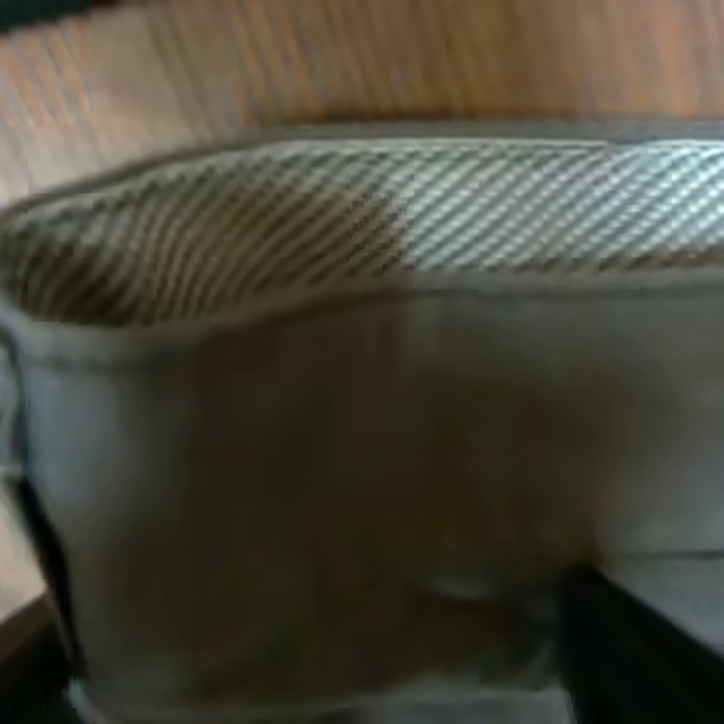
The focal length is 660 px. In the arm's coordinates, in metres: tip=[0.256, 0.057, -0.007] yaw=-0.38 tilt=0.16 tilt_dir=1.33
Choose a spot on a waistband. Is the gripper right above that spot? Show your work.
Waistband: pixel (471, 222)
Going straight down, the gripper lands at: (346, 595)
Error right in the picture ~ 0.015 m
Error up in the picture ~ 0.053 m
Picture right, in the arm's axes = (cos(yaw), sin(yaw)) = (cos(-0.38), sin(-0.38)) = (0.929, -0.371)
Picture up, in the arm's axes = (-sin(yaw), cos(yaw)) = (0.371, 0.929)
Move = error right * picture right + error up * picture up = 0.015 * (0.929, -0.371) + 0.053 * (0.371, 0.929) = (0.034, 0.044) m
New position = tip + move = (0.256, 0.057) + (0.034, 0.044) = (0.290, 0.101) m
Length of the move = sqrt(0.034**2 + 0.044**2) = 0.056 m
Lined up (within 0.02 m)? 0.056 >= 0.02, so no
